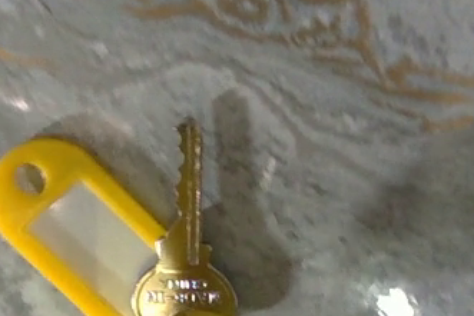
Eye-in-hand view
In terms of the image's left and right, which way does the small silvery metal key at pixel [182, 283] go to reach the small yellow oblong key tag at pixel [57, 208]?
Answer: left
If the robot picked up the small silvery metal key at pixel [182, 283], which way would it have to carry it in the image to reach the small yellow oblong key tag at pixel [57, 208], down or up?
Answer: up
